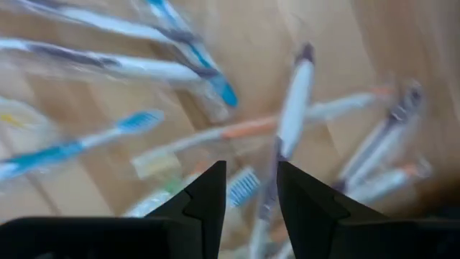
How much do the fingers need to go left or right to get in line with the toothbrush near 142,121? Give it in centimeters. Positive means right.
-7

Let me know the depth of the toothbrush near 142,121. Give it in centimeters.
16

